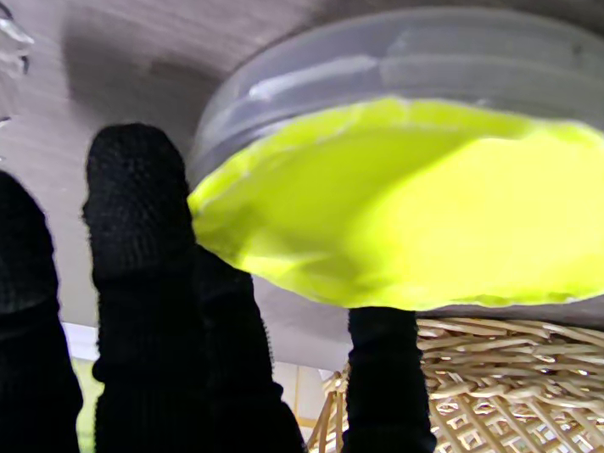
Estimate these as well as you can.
does the camera sit more than 20 cm from the spot at (109, 14)
(Y/N)
N
Tell me the distance between the camera and the spot at (578, 364).
21.0 cm
From the camera, how far is the spot at (245, 53)?
7.8 cm
Which of the spot at (191, 125) and the spot at (64, 9) is the camera farther from?
The spot at (191, 125)
